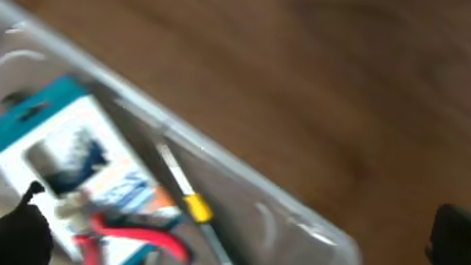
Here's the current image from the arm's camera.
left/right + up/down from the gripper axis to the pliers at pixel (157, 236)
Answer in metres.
You'd move 0.060 metres left and 0.149 metres down.
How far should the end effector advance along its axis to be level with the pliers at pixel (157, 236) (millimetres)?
151 millimetres ahead.
